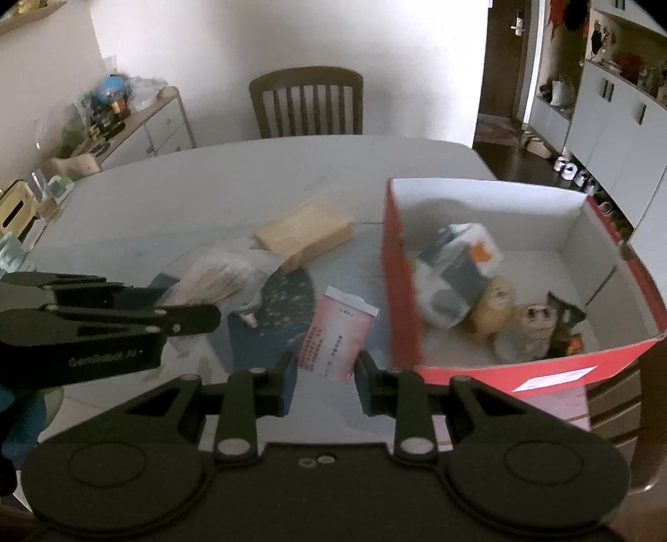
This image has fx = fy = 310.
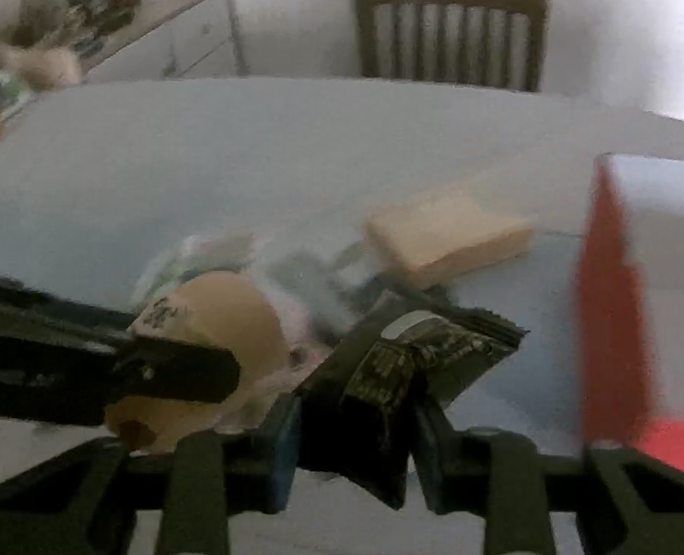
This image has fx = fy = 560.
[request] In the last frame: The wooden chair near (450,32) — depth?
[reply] Approximately 118.1 cm.
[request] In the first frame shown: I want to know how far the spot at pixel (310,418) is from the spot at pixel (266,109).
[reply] roughly 114.1 cm
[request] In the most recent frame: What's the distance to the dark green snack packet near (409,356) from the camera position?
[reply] Estimated at 13.0 cm.
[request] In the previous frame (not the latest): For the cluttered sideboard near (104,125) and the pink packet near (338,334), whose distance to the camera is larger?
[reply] The cluttered sideboard is the farther one.
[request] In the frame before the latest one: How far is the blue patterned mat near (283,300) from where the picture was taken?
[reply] It's about 33.7 cm away.
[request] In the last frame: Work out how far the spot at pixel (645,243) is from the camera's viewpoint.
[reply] The depth is 34.7 cm.
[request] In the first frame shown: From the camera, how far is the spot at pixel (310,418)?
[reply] Somewhere near 26.1 cm.
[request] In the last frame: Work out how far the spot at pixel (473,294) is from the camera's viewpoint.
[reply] That's 40.0 cm.
